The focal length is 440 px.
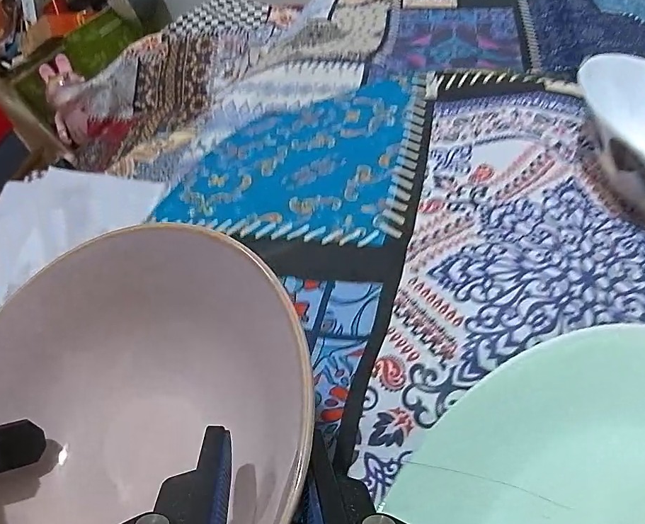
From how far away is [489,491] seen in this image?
4.60 inches

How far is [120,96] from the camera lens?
82.1cm

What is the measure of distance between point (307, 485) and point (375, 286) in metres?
0.125

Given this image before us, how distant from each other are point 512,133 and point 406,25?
43.4 centimetres

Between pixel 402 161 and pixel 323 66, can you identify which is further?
pixel 323 66

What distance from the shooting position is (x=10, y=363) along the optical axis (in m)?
0.151

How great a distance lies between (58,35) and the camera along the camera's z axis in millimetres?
1093

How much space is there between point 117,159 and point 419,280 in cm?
72.0

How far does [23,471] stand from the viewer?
135 mm

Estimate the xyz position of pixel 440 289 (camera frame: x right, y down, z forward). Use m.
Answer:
(0.053, 0.011, 0.191)

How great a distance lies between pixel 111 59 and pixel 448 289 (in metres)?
1.505

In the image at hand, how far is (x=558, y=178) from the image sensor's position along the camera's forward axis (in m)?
0.215

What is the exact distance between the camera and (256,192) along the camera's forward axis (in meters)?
0.279

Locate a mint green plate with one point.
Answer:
(624, 491)

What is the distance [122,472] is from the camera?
5.65 inches

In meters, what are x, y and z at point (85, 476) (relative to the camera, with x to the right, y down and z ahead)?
(-0.096, 0.085, 0.143)

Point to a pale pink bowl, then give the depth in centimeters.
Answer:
(129, 377), 16.4 centimeters

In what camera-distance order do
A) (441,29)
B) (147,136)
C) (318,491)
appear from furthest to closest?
1. (147,136)
2. (441,29)
3. (318,491)
